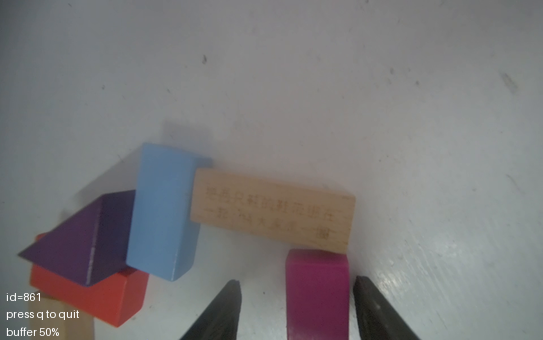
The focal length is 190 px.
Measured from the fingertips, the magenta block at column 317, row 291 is 2 centimeters away.
